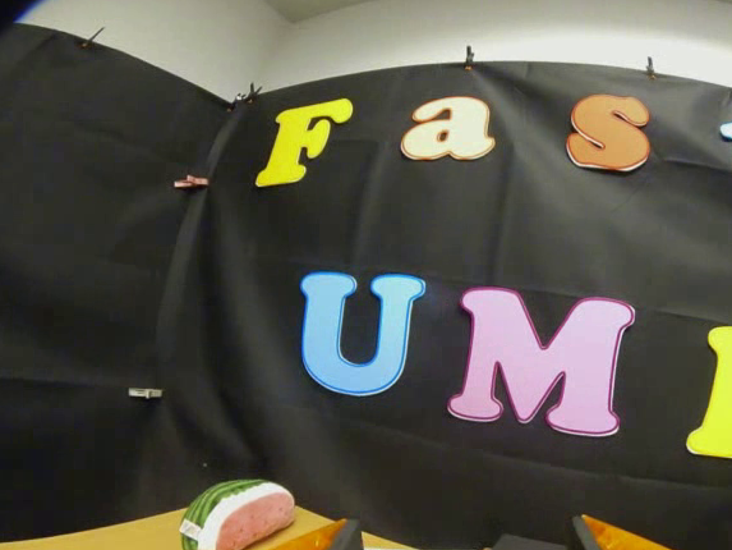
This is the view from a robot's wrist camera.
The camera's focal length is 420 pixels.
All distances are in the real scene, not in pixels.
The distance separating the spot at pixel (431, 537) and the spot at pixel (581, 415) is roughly 464 millimeters.
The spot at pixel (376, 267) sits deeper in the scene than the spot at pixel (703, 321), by 360 millimeters.
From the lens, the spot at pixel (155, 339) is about 1189 millimeters away.
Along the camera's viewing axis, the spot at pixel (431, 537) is 741 millimeters out.
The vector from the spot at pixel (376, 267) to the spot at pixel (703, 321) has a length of 731 millimeters.
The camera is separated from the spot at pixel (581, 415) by 684 millimeters.
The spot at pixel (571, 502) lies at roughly 637 millimeters from the camera.
